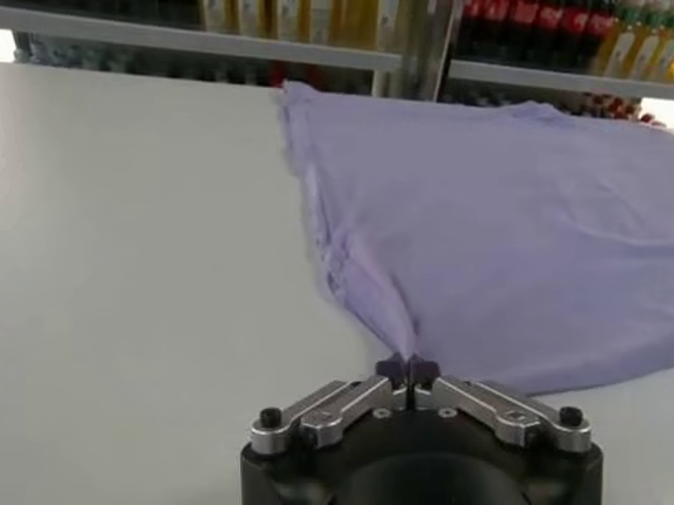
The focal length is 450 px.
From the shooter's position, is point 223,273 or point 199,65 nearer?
point 223,273

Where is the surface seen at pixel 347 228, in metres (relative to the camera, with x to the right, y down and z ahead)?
(0.009, -0.017, 0.320)

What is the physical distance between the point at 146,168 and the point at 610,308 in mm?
351

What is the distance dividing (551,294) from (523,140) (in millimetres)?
278

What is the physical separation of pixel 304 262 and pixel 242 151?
157 mm

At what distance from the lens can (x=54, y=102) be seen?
0.44 m

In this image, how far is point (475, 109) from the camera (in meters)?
0.57

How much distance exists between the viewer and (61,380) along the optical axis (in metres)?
0.21

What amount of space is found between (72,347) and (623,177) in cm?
51.0

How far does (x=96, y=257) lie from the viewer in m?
0.28

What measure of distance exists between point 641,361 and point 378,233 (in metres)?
0.18

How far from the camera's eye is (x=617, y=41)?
1.08m

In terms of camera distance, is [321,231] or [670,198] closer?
[321,231]

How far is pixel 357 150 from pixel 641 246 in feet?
0.85

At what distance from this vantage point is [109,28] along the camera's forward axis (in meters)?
0.93

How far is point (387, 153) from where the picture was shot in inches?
16.99

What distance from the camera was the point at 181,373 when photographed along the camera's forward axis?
22.0 centimetres

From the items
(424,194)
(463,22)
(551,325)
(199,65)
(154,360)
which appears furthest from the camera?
(199,65)

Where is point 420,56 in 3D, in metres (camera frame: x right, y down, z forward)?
(0.181, -0.419, 0.963)

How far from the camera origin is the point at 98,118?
0.42m

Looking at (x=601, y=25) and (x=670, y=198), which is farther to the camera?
(x=601, y=25)

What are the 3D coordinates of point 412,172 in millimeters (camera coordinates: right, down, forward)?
(69, -72, 406)

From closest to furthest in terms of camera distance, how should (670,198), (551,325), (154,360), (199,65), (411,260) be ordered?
1. (154,360)
2. (551,325)
3. (411,260)
4. (670,198)
5. (199,65)
